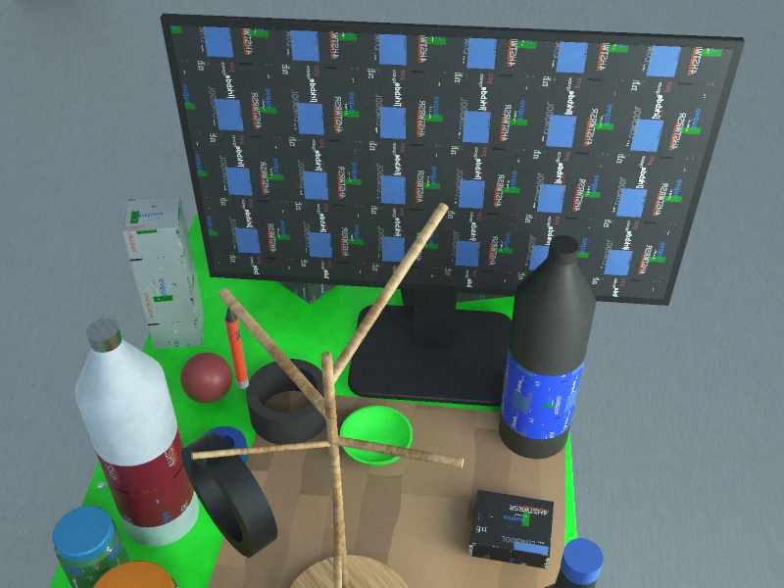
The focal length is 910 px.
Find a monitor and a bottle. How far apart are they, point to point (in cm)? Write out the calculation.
Monitor: pixel (459, 129), depth ≈ 99.1 cm
Bottle: pixel (546, 353), depth ≈ 99.1 cm
Gap across the image ≈ 26.2 cm
Depth gap = 99.1 - 99.1 = 0.0 cm
Distance = √(gap across the image² + depth gap²) = √(26.2² + 0.0²) = 26.2 cm
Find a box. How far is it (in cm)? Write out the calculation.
Location: (512, 529)
Edge pixels: (473, 523), (550, 535)
Apparent span = √((550 - 473)² + (535 - 523)²) = 78 px
Real span ≈ 8.7 cm
Depth = focal length · real span / apparent span = 910 · 8.7 / 78 = 101.5 cm
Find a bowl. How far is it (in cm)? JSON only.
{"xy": [376, 430], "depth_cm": 115.0}
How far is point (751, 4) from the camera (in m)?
3.560
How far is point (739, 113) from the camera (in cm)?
299.5
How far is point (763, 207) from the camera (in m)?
2.633
